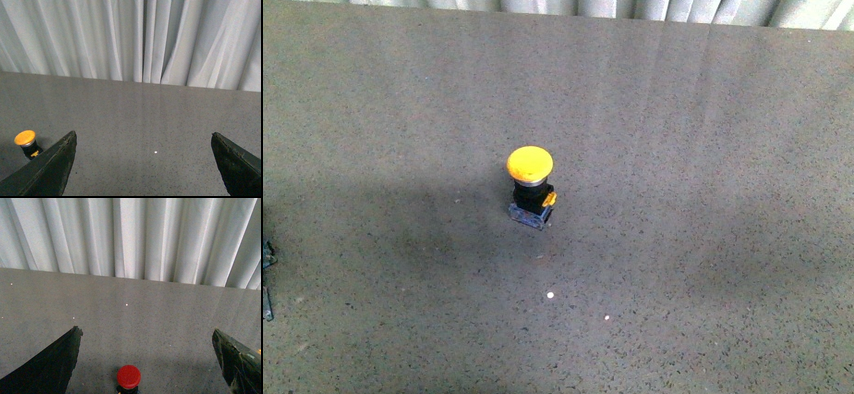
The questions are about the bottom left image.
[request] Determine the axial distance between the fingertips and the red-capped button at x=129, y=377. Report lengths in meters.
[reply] 0.079m
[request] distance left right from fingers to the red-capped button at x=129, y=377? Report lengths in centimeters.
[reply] 1.0cm to the left
